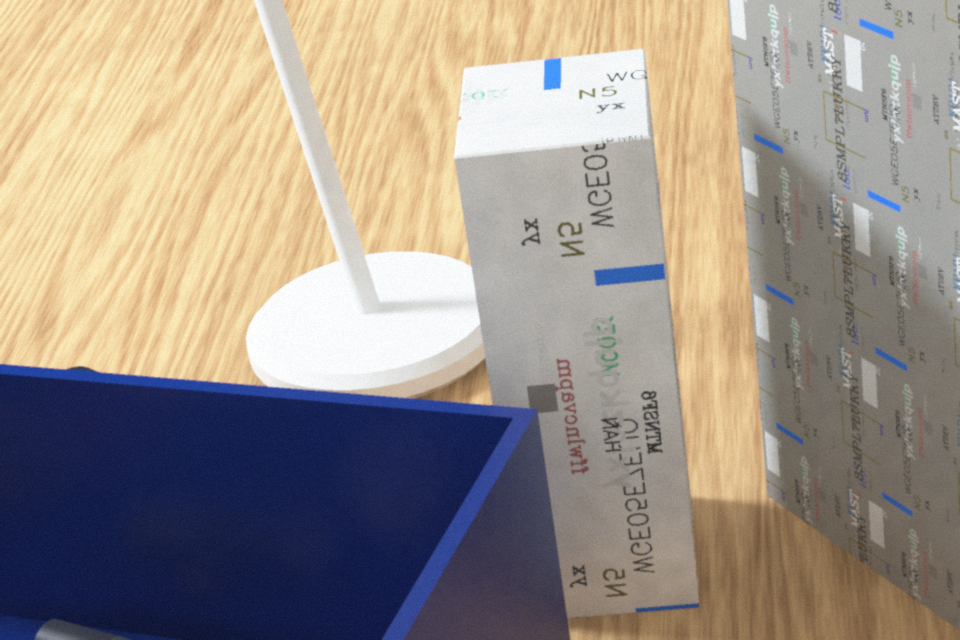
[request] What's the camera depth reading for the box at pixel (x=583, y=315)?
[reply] Relative to the camera, the box at pixel (x=583, y=315) sits at a depth of 742 millimeters.
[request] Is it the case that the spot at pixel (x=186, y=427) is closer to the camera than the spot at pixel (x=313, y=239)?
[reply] Yes
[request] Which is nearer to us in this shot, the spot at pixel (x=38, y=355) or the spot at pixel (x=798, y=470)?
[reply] Of the spot at pixel (x=38, y=355) and the spot at pixel (x=798, y=470), nearest the camera position is the spot at pixel (x=798, y=470).
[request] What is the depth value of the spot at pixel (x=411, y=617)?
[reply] The z-distance from the camera to the spot at pixel (x=411, y=617) is 628 millimeters.
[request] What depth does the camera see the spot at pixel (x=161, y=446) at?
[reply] From where the picture was taken, the spot at pixel (x=161, y=446) is about 776 millimeters away.
